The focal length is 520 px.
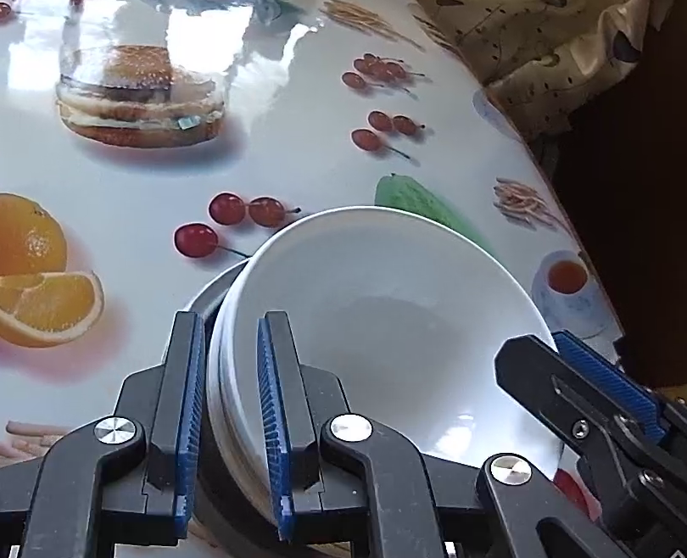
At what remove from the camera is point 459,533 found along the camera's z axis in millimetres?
76

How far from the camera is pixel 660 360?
90.2cm

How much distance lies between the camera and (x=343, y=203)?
0.287 meters

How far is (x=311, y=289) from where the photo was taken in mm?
157

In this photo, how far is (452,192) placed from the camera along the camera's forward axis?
338 mm

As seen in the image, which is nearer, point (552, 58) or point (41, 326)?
point (41, 326)

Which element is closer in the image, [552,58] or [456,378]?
[456,378]

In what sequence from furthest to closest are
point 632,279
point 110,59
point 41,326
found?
point 632,279, point 110,59, point 41,326

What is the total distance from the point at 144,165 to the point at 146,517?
203 millimetres

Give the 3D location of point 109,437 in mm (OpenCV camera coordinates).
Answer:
(-36, 27, 76)

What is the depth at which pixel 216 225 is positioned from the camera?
241 millimetres

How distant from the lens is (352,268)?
16.5 centimetres

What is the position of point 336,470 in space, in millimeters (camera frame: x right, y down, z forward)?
(0, 31, 82)

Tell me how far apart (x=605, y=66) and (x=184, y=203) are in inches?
23.62

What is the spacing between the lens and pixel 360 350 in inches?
6.60

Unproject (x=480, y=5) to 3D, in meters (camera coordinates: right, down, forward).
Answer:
(0.186, -0.325, 0.570)

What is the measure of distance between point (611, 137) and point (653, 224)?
0.187m

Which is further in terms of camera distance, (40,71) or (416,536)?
(40,71)

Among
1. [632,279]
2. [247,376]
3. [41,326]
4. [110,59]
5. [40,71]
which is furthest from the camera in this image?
[632,279]

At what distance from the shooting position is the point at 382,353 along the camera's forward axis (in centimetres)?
17.1

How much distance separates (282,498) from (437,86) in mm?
384

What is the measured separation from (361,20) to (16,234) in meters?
0.334

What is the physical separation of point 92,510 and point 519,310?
0.153 metres
